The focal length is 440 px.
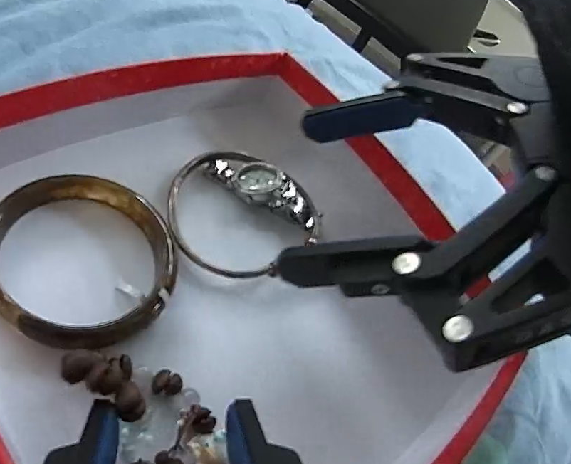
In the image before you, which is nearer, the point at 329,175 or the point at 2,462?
the point at 2,462

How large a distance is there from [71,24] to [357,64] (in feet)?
0.805

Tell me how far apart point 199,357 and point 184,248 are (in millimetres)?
46

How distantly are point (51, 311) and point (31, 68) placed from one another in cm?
15.2

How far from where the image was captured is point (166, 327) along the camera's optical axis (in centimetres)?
15.2

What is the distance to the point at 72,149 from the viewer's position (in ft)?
0.589

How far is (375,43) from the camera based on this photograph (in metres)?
1.432

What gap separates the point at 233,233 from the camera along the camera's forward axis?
0.192 metres

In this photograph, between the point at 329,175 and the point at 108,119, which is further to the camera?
the point at 329,175

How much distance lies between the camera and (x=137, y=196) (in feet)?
0.558

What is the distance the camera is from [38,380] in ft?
0.386

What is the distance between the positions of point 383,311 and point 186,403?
0.109m

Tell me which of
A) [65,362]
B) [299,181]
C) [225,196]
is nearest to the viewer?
[65,362]

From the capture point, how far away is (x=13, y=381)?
0.113 m

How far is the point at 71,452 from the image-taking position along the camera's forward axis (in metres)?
0.079

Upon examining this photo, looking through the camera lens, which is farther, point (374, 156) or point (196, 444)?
point (374, 156)

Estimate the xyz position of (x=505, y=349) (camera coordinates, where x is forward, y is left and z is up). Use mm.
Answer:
(111, -65, -30)

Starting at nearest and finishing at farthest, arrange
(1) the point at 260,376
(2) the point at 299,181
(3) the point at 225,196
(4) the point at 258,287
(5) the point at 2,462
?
(5) the point at 2,462 < (1) the point at 260,376 < (4) the point at 258,287 < (3) the point at 225,196 < (2) the point at 299,181

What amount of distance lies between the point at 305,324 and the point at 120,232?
0.281ft

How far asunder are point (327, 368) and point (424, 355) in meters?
0.059

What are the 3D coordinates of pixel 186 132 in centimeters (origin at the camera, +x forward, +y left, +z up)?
(21.7, 4.8, 5.2)

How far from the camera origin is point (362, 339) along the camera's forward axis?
190 mm

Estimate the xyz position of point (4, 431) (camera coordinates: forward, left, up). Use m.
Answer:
(0.101, 0.082, -0.059)
